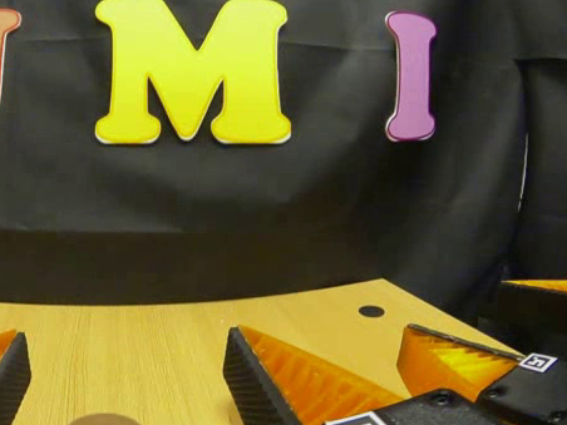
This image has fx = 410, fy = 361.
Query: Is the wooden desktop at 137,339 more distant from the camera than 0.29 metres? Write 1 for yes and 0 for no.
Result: 1
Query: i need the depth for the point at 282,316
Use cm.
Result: around 66.8 centimetres
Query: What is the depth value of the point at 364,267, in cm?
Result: around 84.3 centimetres
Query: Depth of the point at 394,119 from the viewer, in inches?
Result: around 31.1 inches
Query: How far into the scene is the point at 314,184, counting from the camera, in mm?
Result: around 742 millimetres
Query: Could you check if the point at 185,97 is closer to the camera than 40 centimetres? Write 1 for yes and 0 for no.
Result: 0
